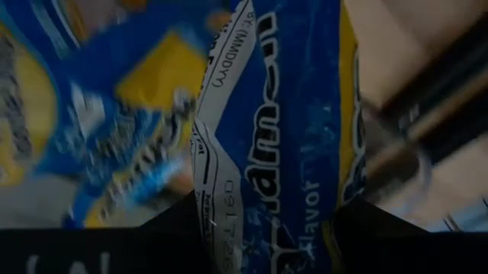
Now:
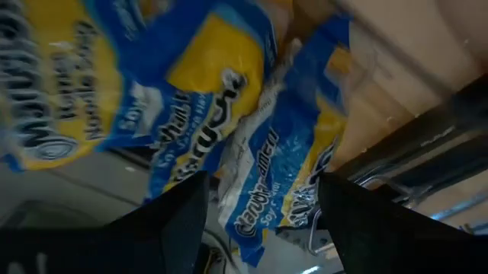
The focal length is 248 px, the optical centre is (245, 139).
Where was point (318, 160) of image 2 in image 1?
moved
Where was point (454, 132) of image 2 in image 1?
[417, 119]
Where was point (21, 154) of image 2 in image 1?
out of view
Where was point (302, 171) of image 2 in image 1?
moved
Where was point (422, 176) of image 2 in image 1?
[395, 170]
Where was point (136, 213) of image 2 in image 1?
on the gripper
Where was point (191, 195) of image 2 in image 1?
on the gripper
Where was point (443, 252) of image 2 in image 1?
on the gripper
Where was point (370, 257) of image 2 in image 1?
on the gripper
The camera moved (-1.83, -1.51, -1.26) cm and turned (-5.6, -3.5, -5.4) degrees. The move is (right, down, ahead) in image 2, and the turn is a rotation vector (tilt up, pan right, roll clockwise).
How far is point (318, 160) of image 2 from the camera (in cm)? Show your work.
In image 1: it moved, so can't triangulate
Estimated depth ≈ 9.3 cm
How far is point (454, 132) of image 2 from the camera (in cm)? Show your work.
In image 1: (417, 119)
Lens distortion: small
Without the rotation = (417, 119) rotated by (5.6, 3.5, 5.4) degrees = (445, 111)
Shift in y = 111 − 132 = -21 px
Pixels from centre = 111 − 139 = -28 px
Depth = (focal length × move down − pixels from centre × move ahead) ÷ shift = (248 × (-1.51) − (-28) × (-1.26)) ÷ (-21) = (-374.48 − 35.28) ÷ (-21) = -409.76 ÷ (-21) = 19.5 cm
